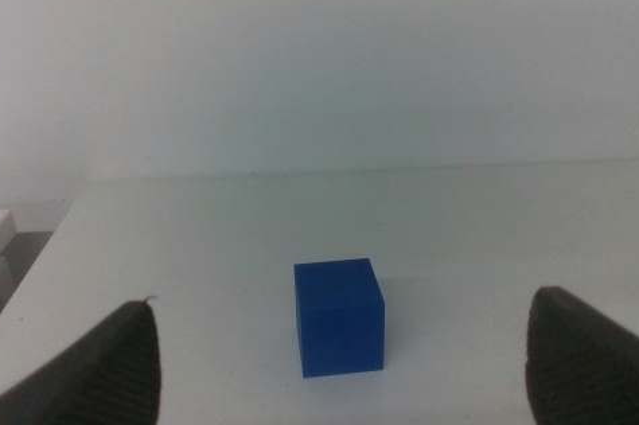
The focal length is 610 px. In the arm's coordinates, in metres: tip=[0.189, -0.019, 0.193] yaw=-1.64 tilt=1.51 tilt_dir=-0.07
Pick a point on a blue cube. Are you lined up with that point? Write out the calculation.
Blue cube: pixel (339, 315)
Where the gripper would land if lowered vertically: below the picture
Error right in the picture: about 0.006 m
Error up in the picture: about 0.191 m
Picture right, in the arm's axes = (cos(yaw), sin(yaw)) = (cos(-1.64), sin(-1.64)) = (-0.069, -0.998)
Picture up, in the arm's axes = (-sin(yaw), cos(yaw)) = (0.998, -0.069)
Move = error right * picture right + error up * picture up = 0.006 * (-0.069, -0.998) + 0.191 * (0.998, -0.069) = (0.190, -0.019) m
New position = tip + move = (0.189, -0.019) + (0.190, -0.019) = (0.379, -0.038) m
Distance to move = sqrt(0.190^2 + (-0.019)^2) = 0.191 m
Lined up (within 0.02 m)? 0.191 >= 0.02, so no
